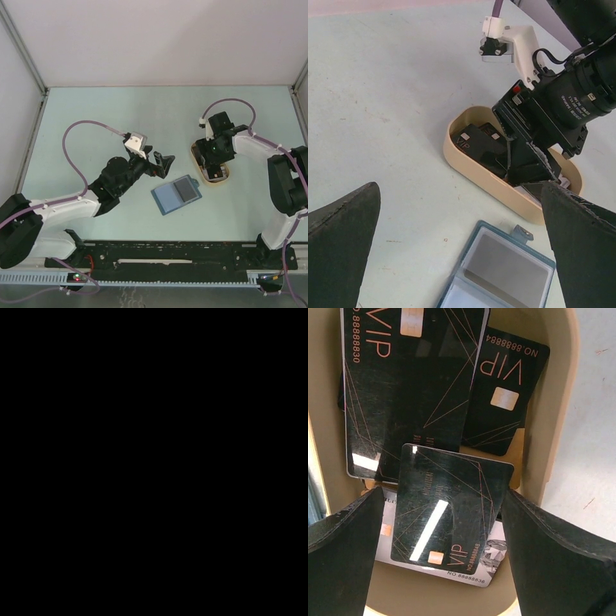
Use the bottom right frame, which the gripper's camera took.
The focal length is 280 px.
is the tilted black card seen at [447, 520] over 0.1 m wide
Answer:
no
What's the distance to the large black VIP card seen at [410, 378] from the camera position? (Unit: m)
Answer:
0.116
